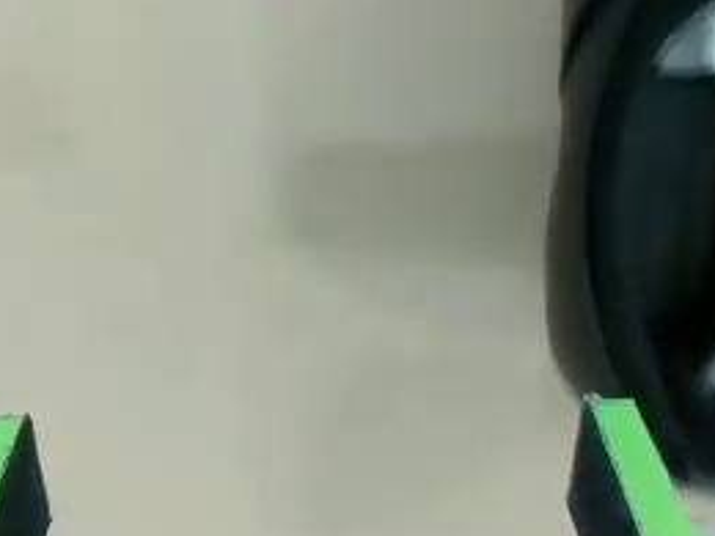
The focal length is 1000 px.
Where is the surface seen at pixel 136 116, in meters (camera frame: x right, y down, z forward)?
(-0.063, -0.043, 0.278)

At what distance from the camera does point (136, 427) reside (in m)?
0.32

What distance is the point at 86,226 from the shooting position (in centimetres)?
29.1

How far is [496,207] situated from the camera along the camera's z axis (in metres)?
0.28

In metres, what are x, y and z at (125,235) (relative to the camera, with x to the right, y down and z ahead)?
(-0.069, -0.009, 0.292)

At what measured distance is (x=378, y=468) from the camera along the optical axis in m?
0.32

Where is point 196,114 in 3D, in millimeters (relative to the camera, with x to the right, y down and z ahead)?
(-45, -43, 276)

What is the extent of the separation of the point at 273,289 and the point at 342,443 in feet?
0.19

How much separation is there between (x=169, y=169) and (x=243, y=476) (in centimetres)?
10.6

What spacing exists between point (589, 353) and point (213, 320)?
124 millimetres

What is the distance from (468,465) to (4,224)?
164 millimetres

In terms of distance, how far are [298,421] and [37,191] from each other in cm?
10.8

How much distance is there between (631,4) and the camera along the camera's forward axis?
0.17 meters

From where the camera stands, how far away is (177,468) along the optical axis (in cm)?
32.2

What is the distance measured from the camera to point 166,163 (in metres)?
0.28

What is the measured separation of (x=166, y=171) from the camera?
0.930 ft

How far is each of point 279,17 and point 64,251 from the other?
0.10 m

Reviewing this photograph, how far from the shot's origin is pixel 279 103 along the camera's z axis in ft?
0.90
